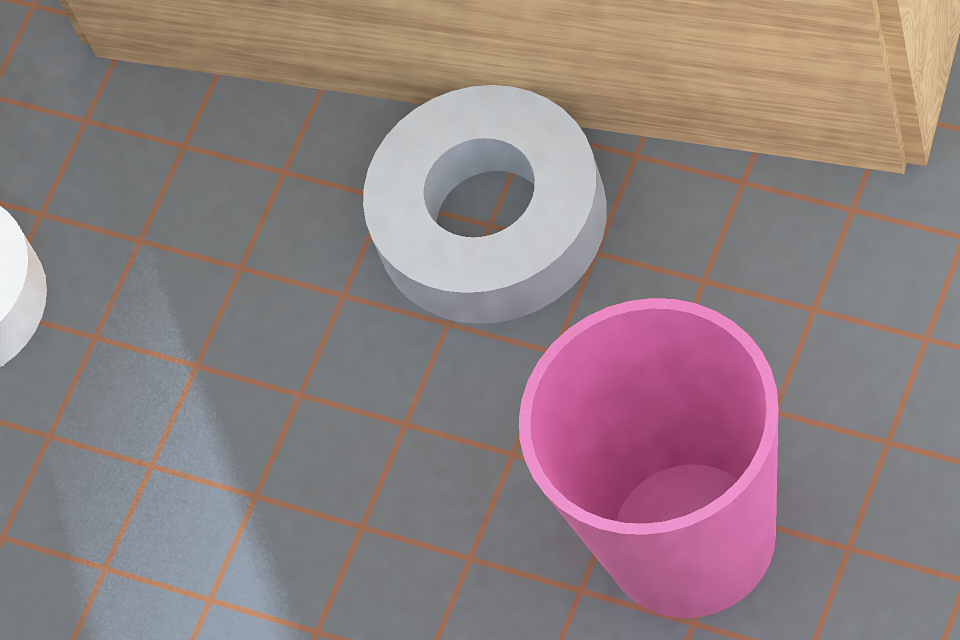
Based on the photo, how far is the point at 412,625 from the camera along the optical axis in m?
1.047

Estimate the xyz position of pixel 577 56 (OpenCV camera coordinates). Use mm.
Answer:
(27, -73, 1072)

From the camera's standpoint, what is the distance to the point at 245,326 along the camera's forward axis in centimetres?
110.0

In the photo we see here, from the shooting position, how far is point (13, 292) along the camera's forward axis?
3.602 feet

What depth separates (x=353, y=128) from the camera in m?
1.124

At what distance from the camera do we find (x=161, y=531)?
42.33 inches

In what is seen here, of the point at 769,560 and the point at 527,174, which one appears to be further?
the point at 527,174

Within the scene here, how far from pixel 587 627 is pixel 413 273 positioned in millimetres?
114

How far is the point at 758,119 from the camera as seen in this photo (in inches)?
42.41

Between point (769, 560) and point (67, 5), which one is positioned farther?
point (67, 5)

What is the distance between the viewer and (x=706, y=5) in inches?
40.46

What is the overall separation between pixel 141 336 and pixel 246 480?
0.192ft

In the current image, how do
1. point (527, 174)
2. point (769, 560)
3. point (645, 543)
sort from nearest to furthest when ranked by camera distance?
point (645, 543) < point (769, 560) < point (527, 174)

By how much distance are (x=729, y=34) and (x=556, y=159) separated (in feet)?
0.237

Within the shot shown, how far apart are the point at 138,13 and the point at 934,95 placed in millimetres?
232

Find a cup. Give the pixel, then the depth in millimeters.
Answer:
[660, 450], 1043 millimeters

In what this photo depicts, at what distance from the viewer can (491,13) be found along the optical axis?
3.489 feet

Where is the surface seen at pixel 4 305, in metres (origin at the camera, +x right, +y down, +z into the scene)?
(-0.136, -0.004, 1.096)
